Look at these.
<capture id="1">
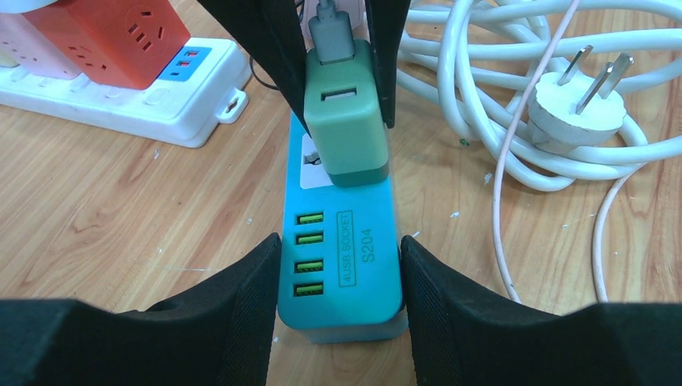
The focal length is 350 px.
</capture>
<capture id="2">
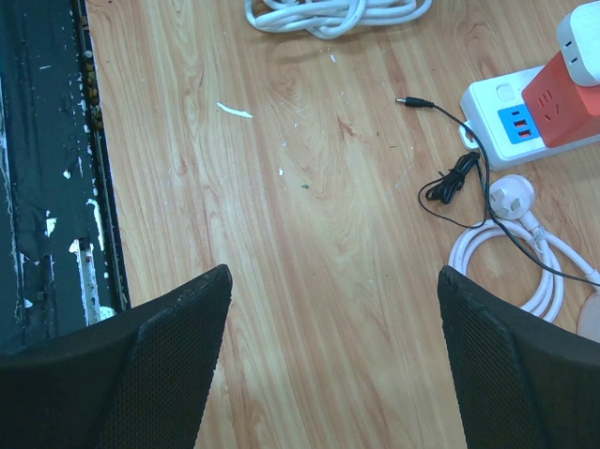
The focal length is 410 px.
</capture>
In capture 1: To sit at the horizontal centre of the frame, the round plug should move left.
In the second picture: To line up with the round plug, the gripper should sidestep right.
